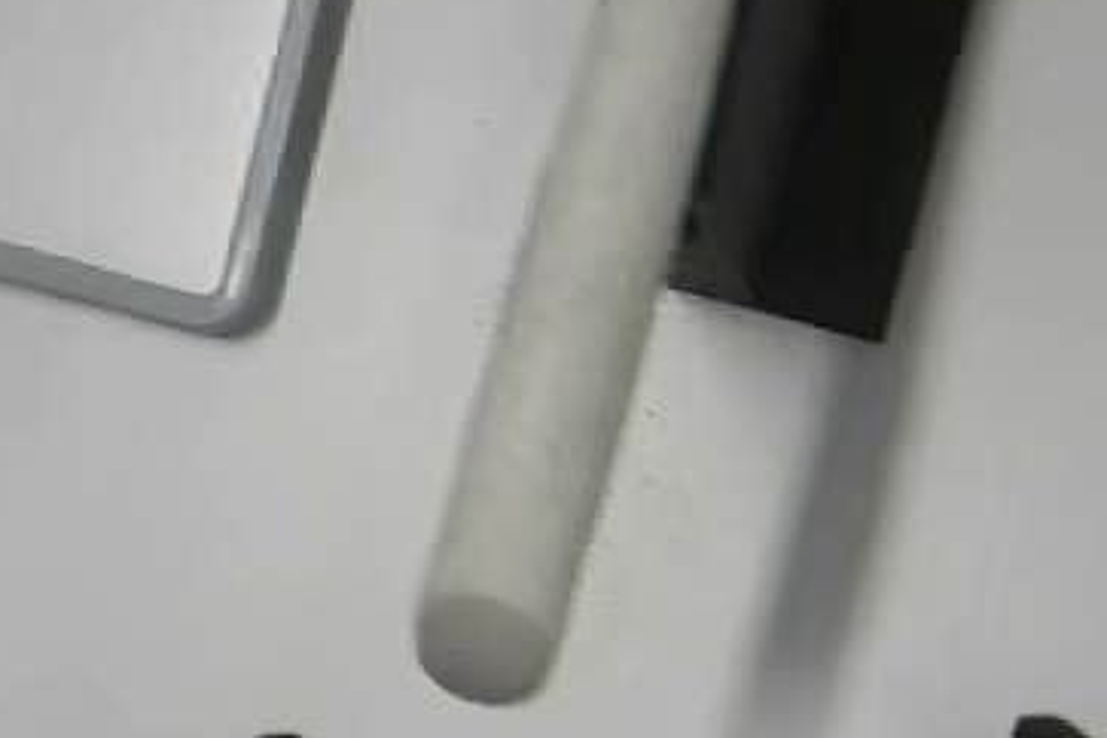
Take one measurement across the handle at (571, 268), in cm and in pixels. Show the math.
Real size ≈ 1.8 cm
Endpoints: (522, 254), (657, 293)
Size in pixels = sqrt((657 - 522)^2 + (293 - 254)^2) = 141 px
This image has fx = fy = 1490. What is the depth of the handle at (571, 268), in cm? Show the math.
Distance = focal length * real size / size in pixels = 1490 * 1.8 / 141 = 19.0 cm
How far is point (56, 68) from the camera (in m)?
0.34
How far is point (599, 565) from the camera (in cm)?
33.2
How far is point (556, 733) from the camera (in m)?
0.33
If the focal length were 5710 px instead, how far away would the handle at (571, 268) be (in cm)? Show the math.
Distance = focal length * real size / size in pixels = 5710 * 1.8 / 141 = 72.9 cm
